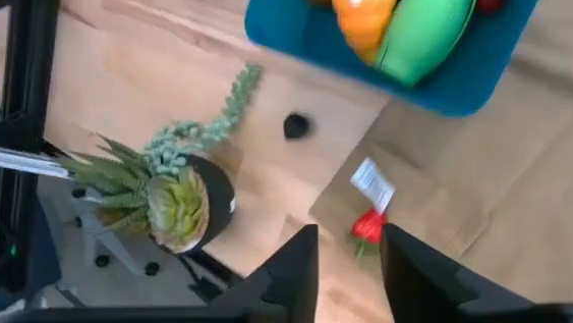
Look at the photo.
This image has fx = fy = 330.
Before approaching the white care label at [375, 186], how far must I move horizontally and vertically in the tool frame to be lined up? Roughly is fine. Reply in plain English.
In the gripper's frame, pointing the fingers straight at the white care label at [375, 186] calls for a shift of 0.03 metres to the right and 0.05 metres down.

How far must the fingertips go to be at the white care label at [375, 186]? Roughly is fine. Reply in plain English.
The gap between the jaw tips and the white care label at [375, 186] is about 0.18 metres.

